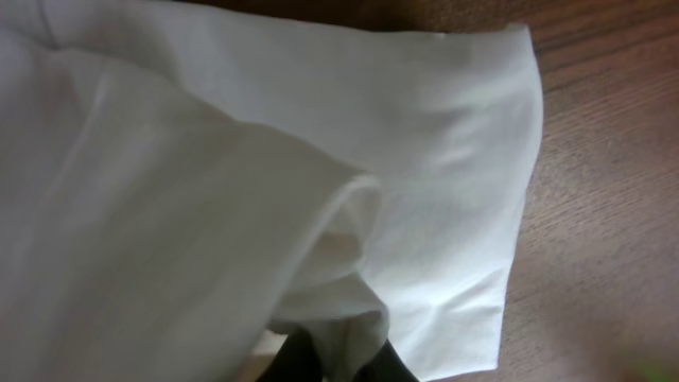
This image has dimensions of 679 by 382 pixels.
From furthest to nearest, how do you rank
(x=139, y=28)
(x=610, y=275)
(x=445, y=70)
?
(x=610, y=275)
(x=445, y=70)
(x=139, y=28)

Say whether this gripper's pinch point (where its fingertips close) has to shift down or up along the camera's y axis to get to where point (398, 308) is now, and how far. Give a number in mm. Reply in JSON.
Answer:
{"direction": "down", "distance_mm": 22}

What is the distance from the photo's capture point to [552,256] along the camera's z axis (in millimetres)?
190

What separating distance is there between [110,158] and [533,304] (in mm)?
221

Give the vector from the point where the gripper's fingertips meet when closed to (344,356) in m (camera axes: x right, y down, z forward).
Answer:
(0.002, 0.002, -0.021)

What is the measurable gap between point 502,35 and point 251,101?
0.368ft

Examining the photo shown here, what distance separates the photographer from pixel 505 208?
0.16 meters

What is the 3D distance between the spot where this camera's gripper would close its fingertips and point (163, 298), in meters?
0.07

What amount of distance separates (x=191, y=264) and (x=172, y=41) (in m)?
0.08

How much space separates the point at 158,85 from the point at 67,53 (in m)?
0.03

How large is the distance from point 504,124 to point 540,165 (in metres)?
0.04

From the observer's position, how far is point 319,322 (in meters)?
0.08

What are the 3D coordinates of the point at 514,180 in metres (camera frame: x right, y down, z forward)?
(0.082, -0.005, 0.162)

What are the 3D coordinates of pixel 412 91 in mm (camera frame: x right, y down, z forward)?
(30, -41, 142)

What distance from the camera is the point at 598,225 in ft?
0.63

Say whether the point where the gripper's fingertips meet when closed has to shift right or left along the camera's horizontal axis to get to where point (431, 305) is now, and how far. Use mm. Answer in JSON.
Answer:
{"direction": "right", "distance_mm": 46}

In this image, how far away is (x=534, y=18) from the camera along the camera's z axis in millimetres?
155

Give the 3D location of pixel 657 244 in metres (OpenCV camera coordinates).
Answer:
(0.192, 0.032, 0.206)

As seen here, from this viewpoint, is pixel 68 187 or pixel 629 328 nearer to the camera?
pixel 68 187

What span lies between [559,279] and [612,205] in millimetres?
51

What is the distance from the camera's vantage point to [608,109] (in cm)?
17.5

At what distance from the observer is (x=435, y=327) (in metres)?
0.17

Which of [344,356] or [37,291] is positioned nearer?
[344,356]

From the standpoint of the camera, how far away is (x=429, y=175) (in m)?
0.15

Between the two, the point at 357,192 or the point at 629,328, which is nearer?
the point at 357,192

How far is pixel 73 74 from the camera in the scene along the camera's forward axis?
12.0cm

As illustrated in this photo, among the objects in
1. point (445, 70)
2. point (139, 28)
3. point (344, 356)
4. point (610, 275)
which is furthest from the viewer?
point (610, 275)
